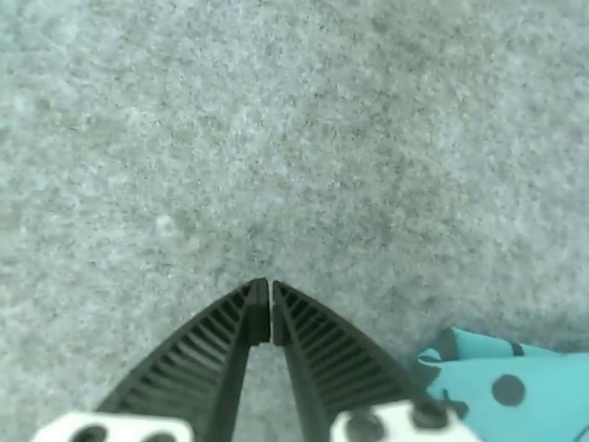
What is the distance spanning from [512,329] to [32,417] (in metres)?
0.167

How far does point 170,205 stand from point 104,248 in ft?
0.078

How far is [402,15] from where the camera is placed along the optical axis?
15.0cm

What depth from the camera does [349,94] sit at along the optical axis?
14.6 cm

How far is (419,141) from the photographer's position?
15.1 centimetres

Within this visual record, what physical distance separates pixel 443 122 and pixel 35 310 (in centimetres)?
15.0

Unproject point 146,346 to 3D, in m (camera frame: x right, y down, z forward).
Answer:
(-0.046, 0.039, 0.132)

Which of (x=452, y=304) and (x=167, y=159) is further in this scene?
(x=452, y=304)

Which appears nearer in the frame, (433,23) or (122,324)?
(122,324)

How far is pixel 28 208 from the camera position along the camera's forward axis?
12.5 cm

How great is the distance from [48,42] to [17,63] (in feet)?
0.036

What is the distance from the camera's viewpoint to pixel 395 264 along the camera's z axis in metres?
0.149

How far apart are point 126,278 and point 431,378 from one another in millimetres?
104

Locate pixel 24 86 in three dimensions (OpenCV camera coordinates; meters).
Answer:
(-0.081, -0.041, 0.125)

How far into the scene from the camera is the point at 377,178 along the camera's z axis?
14.8 cm

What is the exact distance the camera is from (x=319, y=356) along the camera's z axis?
0.096 m

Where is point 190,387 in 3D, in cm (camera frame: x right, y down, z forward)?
(-2.1, 3.4, 8.5)

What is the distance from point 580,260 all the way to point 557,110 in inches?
2.35

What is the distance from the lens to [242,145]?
0.138 meters

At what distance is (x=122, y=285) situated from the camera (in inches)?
5.15
